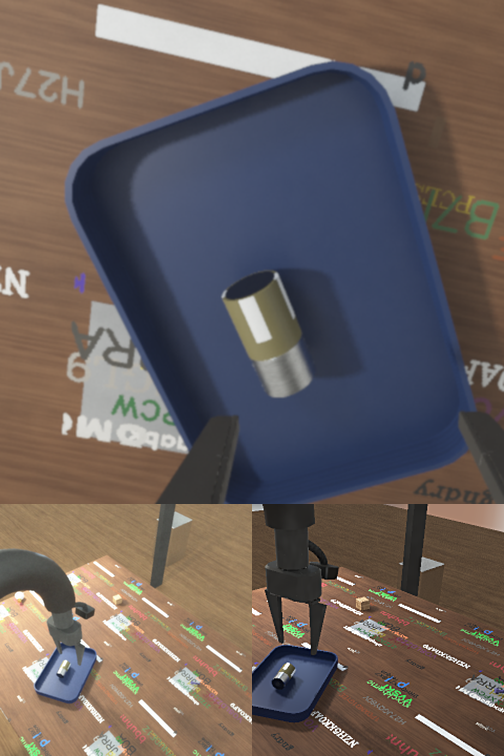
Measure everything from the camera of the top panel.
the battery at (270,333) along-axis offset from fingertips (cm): 5
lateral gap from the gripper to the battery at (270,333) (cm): 3 to the left
